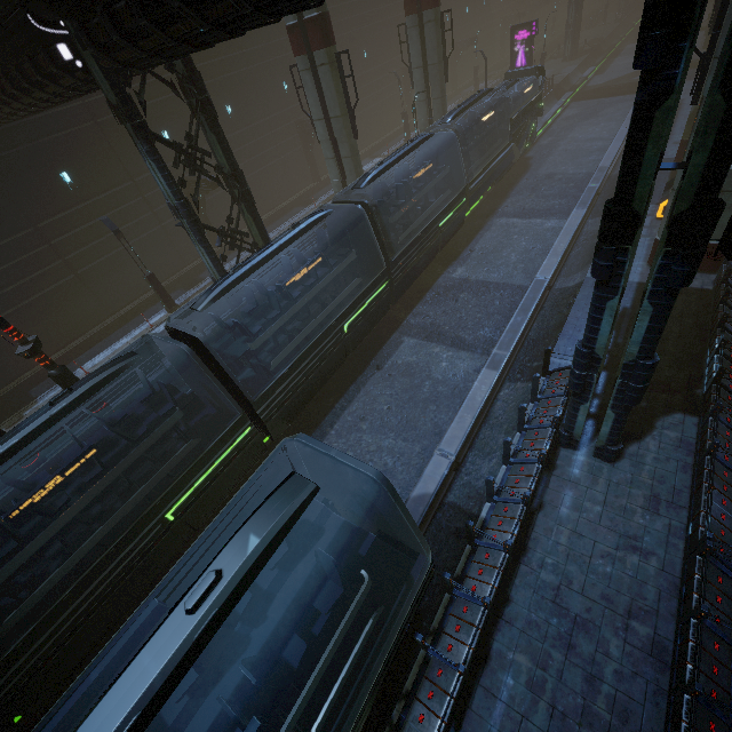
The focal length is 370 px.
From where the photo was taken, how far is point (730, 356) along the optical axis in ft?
33.8

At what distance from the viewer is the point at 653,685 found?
21.6 feet

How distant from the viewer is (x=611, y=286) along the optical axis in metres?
6.51

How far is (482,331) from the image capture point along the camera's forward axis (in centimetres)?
1587

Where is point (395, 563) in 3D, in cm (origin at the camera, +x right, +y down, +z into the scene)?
(61, 413, 766)

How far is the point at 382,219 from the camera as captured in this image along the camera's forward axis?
16.5 meters

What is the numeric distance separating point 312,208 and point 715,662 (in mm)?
30259

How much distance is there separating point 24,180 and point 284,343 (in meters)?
17.3

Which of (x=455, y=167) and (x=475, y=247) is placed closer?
(x=455, y=167)

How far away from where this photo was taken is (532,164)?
1091 inches

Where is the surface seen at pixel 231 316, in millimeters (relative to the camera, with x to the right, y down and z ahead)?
(-4673, -1730, 12727)

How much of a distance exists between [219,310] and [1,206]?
1136 cm

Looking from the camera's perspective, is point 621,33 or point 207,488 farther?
point 621,33

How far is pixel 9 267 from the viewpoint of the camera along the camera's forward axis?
62.2 feet

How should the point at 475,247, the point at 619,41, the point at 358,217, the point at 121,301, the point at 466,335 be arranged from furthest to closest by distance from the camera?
the point at 619,41 → the point at 121,301 → the point at 475,247 → the point at 466,335 → the point at 358,217

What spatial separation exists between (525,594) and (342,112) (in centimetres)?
2018

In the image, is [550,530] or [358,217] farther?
[358,217]

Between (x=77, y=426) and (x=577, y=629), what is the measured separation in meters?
19.1

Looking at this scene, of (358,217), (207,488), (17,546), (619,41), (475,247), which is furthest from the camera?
(619,41)

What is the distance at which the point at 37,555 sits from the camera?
32.4 feet

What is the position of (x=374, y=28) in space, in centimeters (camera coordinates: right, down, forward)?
(83, -3252, 3522)

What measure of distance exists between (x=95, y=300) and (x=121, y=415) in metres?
16.9

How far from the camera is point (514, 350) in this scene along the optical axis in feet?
47.0
